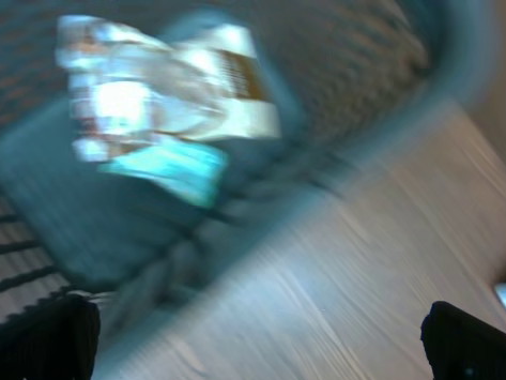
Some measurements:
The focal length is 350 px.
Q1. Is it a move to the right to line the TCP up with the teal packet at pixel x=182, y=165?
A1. no

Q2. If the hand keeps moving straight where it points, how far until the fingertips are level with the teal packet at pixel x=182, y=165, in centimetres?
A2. approximately 31 cm

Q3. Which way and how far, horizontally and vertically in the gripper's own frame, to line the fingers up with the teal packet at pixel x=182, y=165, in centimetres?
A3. 9 cm to the left; 8 cm down

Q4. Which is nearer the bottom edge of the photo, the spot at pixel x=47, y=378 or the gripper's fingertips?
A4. the spot at pixel x=47, y=378

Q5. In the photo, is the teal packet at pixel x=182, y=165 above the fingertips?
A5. yes

